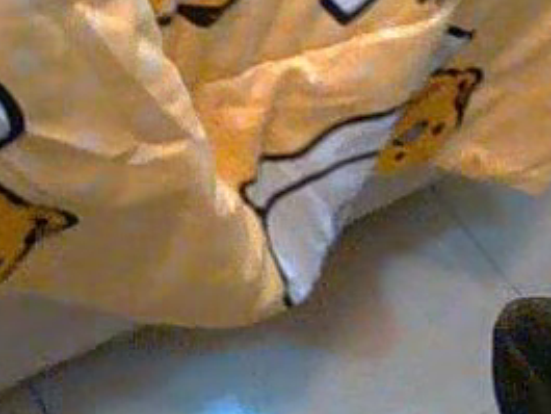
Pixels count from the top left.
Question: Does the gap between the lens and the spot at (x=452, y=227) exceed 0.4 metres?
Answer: yes

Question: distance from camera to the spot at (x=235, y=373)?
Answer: roughly 0.842 metres

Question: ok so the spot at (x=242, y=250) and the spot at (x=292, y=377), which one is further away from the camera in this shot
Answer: the spot at (x=292, y=377)

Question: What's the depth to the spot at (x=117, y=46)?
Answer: roughly 0.321 metres

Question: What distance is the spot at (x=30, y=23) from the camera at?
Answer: roughly 0.296 metres

